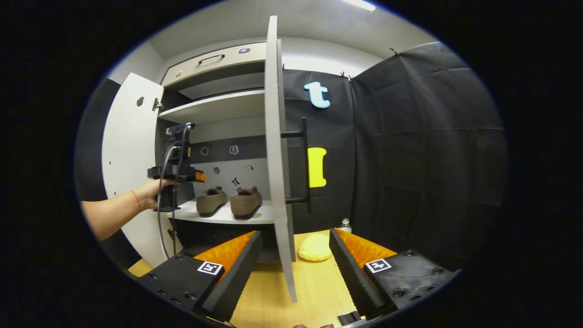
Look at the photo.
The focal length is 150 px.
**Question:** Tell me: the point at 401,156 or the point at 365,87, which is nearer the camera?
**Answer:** the point at 401,156

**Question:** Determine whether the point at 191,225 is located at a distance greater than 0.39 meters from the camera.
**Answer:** yes

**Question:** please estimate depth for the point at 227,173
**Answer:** 0.670 meters

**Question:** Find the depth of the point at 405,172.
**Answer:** 0.673 meters

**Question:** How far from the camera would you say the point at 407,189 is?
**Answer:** 0.654 meters

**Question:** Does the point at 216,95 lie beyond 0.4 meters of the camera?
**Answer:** yes

